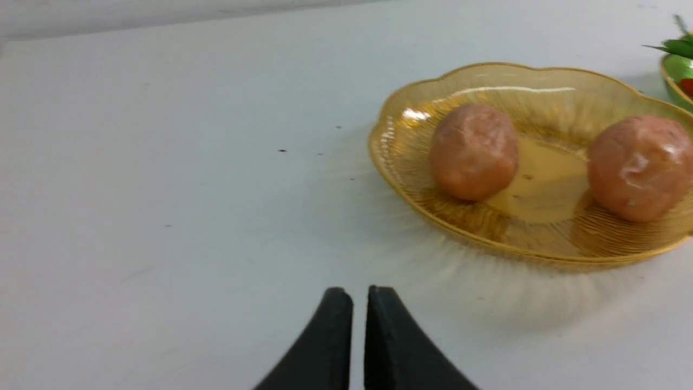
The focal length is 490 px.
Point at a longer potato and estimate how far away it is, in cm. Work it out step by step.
Pixel: (639, 167)
Edges: (640, 115), (640, 222)
Span in pixels = 222 - 115 = 107 px
Real span ~ 7.4 cm
Distance from the camera = focal length * real span / span in pixels = 490 * 7.4 / 107 = 33.9 cm
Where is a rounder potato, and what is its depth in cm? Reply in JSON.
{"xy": [474, 151], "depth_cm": 33.4}
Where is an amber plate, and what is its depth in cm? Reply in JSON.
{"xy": [411, 92], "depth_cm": 44.0}
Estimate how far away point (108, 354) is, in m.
0.292
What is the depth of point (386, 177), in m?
0.350
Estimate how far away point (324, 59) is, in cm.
58.4
